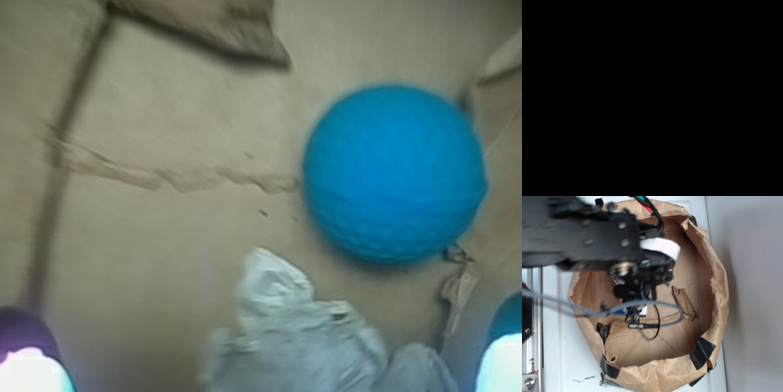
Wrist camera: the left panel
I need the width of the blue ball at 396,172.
3.7 cm.

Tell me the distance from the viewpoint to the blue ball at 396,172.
10.9 cm.

